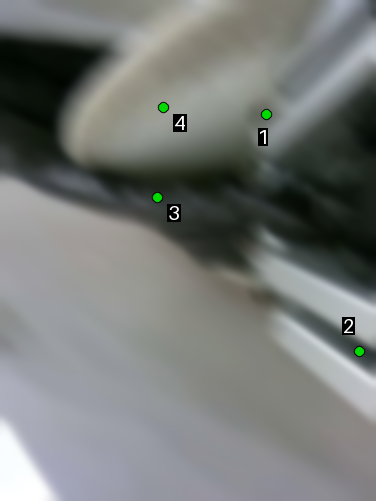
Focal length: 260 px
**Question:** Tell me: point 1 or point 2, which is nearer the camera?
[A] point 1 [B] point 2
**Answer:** B

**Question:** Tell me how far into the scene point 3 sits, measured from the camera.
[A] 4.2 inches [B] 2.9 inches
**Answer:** A

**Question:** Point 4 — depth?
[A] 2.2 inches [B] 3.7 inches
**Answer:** B

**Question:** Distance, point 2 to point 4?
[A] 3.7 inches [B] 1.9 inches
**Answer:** A

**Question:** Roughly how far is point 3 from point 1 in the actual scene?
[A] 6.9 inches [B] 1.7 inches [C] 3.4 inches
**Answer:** B

